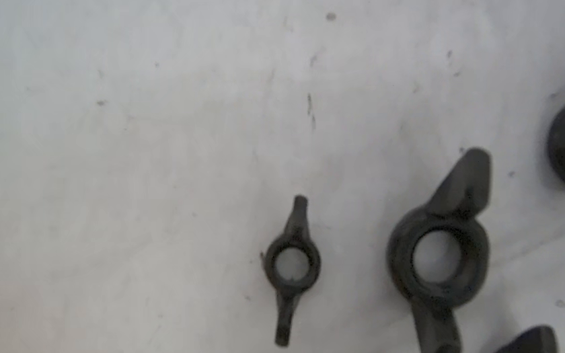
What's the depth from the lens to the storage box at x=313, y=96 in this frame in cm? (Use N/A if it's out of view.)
N/A
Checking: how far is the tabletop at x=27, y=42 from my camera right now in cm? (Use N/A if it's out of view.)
10.0 cm
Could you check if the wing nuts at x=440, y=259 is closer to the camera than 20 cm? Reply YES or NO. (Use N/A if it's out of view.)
YES
